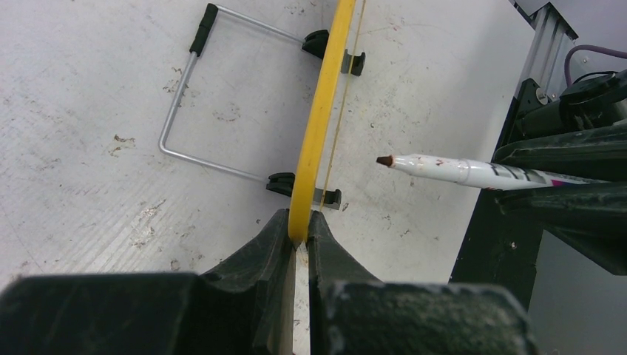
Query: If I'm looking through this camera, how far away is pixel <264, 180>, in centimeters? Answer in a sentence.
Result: The scene depth at pixel <264, 180> is 30 cm.
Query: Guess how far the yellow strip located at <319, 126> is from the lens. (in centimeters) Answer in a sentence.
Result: The yellow strip located at <319, 126> has a depth from the camera of 9 cm.
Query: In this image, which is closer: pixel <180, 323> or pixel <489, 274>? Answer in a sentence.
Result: Of pixel <489, 274> and pixel <180, 323>, the one nearer the lens is pixel <180, 323>.
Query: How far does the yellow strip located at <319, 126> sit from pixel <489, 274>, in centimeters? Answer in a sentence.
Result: Taking depth into account, pixel <489, 274> and the yellow strip located at <319, 126> are 40 cm apart.
